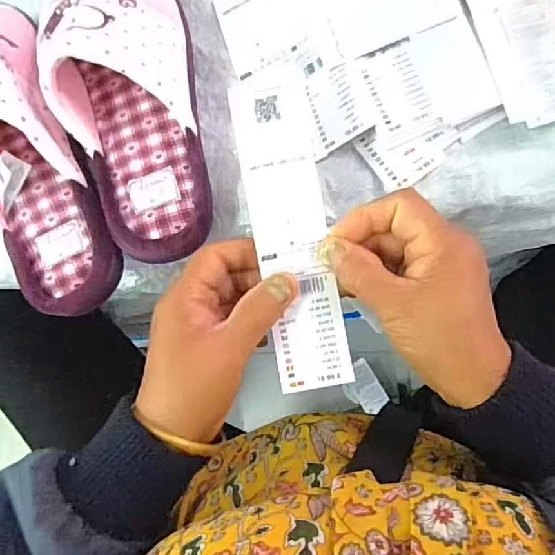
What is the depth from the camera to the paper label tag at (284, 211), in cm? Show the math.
Edge pixels: (267, 68), (320, 389)
Physical size across the line of sight ≈ 20.0 cm
Size in the image = √((320 - 267)² + (389 - 68)²) = 325 px
Focal length ≈ 510 px
Distance from the camera = focal length · physical size / size in the image = 510 · 20.0 / 325 = 31.4 cm
